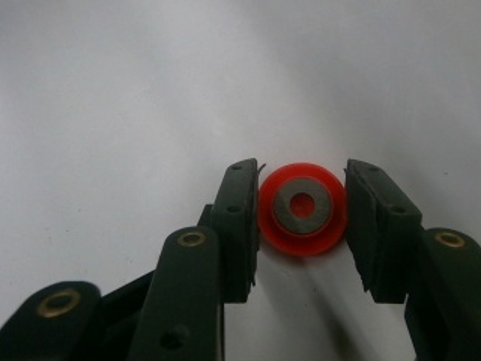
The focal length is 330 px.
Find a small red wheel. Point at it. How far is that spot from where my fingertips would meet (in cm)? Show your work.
Where the fingertips would meet: pixel (301, 199), depth ≈ 11.2 cm
Small red wheel: pixel (301, 220), depth ≈ 8.8 cm
Ahead = object depth − fingertip depth = 8.8 − 11.2 = -2.4 cm
Right of the fingertips ≈ -0.2 cm
Down from the fingertips ≈ 0.4 cm
Straight-line distance = √(ahead² + right² + down²) = √((-2.4)² + (-0.2)² + 0.4²) = 2.4 cm
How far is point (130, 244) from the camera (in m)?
0.106
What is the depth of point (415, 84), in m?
0.125
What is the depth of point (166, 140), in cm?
12.0
